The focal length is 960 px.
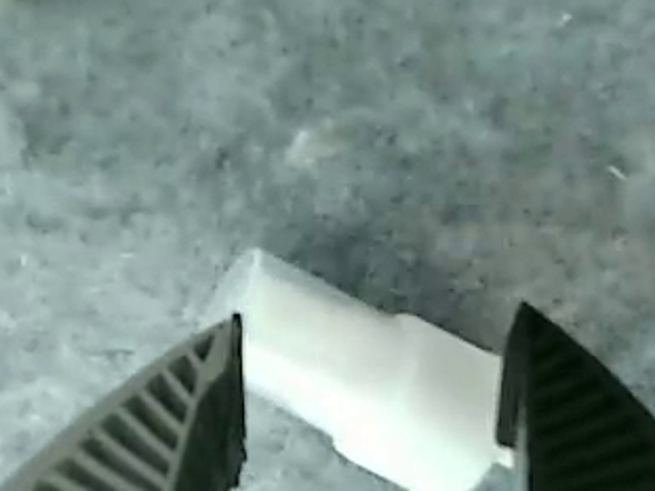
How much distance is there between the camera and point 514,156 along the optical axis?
0.121 metres

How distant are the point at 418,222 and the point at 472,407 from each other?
0.088 ft

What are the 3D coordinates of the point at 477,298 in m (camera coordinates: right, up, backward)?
(0.021, -0.007, -0.135)

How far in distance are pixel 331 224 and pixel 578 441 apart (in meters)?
0.042

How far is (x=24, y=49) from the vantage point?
10.8 centimetres

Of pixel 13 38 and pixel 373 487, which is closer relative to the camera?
pixel 13 38

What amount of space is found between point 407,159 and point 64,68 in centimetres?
4.3

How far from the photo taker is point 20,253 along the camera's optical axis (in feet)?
0.408

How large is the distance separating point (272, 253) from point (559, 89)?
0.042 metres

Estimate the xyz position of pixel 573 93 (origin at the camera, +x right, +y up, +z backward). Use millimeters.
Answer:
(30, 19, -117)

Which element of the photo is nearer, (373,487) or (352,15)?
(352,15)

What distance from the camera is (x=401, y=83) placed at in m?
0.114

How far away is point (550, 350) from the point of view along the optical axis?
0.394 feet

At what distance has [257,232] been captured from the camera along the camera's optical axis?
4.95 inches

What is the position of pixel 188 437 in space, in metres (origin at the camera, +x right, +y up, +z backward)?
(-0.015, -0.021, -0.106)

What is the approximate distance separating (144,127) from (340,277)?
0.111 feet

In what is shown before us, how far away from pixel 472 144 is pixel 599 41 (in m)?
0.019

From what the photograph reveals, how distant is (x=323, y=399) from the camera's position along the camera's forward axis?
0.128 metres

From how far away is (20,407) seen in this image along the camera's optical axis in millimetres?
140

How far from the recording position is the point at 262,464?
0.148m
